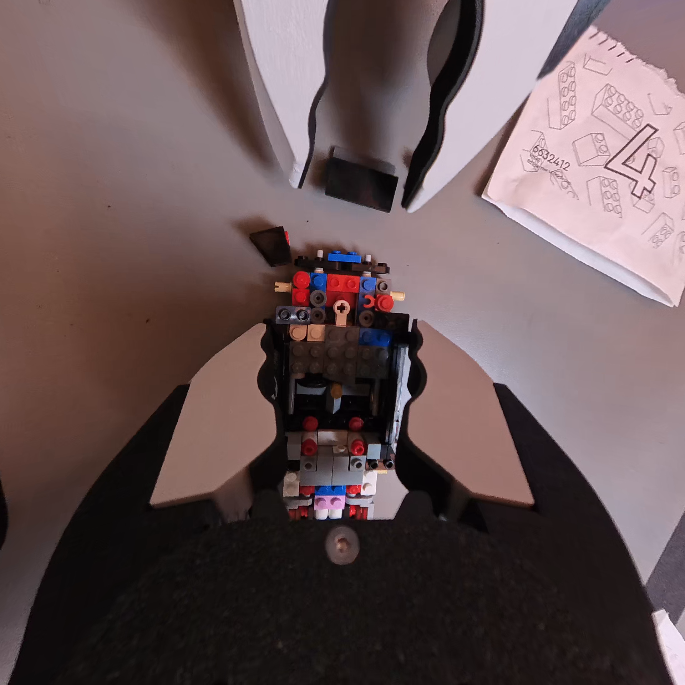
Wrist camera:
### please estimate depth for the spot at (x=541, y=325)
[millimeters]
172

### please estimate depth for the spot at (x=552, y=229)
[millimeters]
157

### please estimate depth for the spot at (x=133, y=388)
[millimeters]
148

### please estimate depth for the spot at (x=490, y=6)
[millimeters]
70

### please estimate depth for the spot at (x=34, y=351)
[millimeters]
140

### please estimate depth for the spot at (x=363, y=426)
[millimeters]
149

